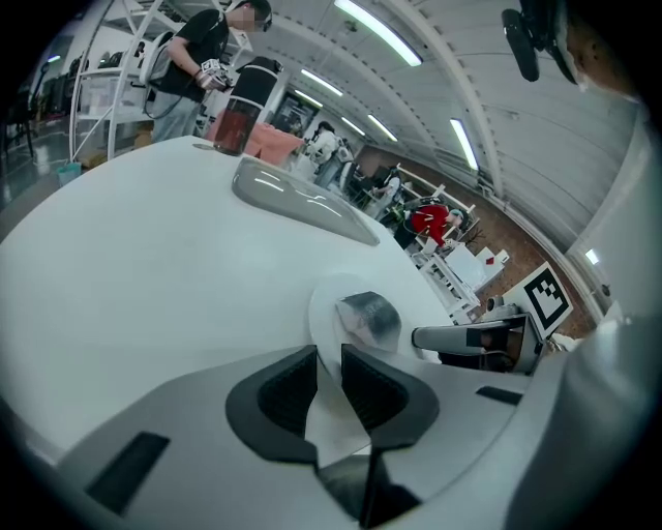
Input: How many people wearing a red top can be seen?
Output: One
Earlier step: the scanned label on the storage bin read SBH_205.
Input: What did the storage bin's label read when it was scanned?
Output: SBH_205
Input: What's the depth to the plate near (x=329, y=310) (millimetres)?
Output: 142
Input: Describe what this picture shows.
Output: A fisheye view from a gripper with black fingers over a white table holding a few objects, with people working in a large room behind it.
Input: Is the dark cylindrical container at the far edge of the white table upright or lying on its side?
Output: Upright
